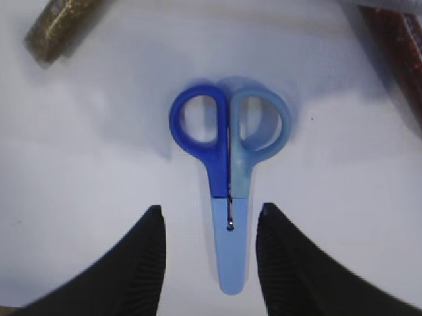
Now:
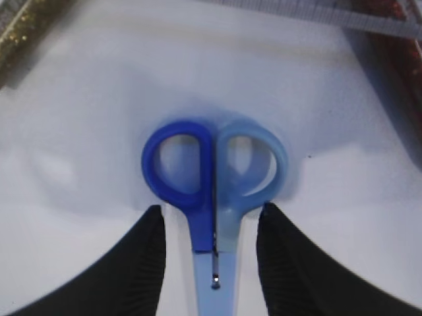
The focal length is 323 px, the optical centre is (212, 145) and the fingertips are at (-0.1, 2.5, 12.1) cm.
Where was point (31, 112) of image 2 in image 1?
[80, 77]
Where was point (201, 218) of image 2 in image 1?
[218, 167]
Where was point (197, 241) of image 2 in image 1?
[215, 188]
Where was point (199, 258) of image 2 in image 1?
[216, 202]
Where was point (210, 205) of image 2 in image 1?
[225, 158]
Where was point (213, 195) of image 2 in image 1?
[228, 149]
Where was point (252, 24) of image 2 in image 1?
out of view
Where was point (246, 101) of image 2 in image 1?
[257, 67]
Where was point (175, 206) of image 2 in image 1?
[196, 157]
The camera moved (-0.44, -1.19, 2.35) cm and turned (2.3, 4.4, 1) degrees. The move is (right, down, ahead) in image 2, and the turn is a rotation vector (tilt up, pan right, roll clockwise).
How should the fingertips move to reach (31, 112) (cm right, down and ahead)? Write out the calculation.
In image 1: (80, 77)
Lens distortion: small
Corrected for the turn = (80, 77) rotated by (-2.3, -4.4, -1) degrees = (50, 91)
Disparity in y = 91 - 112 = -21 px
Pixels from centre = 91 - 145 = -54 px
Depth = (focal length * move down - pixels from centre * move ahead) / disparity = (323 * (-1.19) - (-54) * 2.35) / (-21) = (-384.37 - (-126.9)) / (-21) = -257.47 / (-21) = 12.3 cm
Right of the camera = (x - centre x) * depth / focal length = (31 - 212) * 12.3 / 323 = -6.9 cm
Down from the camera = (y - centre y) * depth / focal length = (112 - 145) * 12.3 / 323 = -1.3 cm
From the fingertips = (right, down, depth) - fingertips = (-6.9, -1.3, 12.3) - (-0.1, 2.5, 12.1) = (-6.8, -3.8, 0.2) cm
Is that point where the fingertips would close? no
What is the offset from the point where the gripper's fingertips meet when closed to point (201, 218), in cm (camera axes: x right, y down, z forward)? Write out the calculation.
In image 1: (218, 167)
Lens distortion: small
Corrected for the turn = (218, 167) rotated by (-2.3, -4.4, -1) degrees = (194, 180)
Disparity in y = 180 - 218 = -38 px
Pixels from centre = 180 - 145 = 35 px
Depth = (focal length * move down - pixels from centre * move ahead) / disparity = (323 * (-1.19) - 35 * 2.35) / (-38) = (-384.37 - 82.25) / (-38) = -466.62 / (-38) = 12.3 cm
Right of the camera = (x - centre x) * depth / focal length = (201 - 212) * 12.3 / 323 = -0.4 cm
Down from the camera = (y - centre y) * depth / focal length = (218 - 145) * 12.3 / 323 = 2.8 cm
From the fingertips = (right, down, depth) - fingertips = (-0.4, 2.8, 12.3) - (-0.1, 2.5, 12.1) = (-0.3, 0.3, 0.2) cm
Is that point where the fingertips would close? yes
